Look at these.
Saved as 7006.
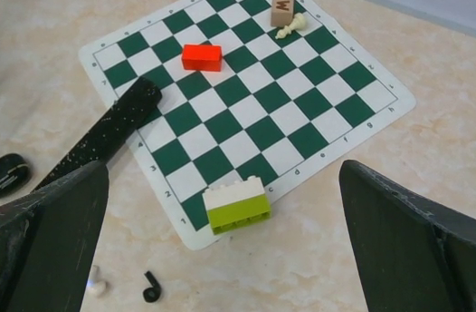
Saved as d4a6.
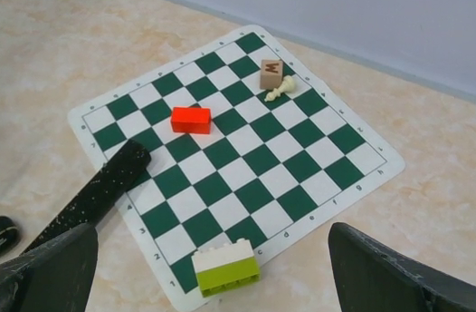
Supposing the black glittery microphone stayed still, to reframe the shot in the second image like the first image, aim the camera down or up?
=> down
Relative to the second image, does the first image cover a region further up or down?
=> down
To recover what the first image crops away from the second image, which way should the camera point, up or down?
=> up
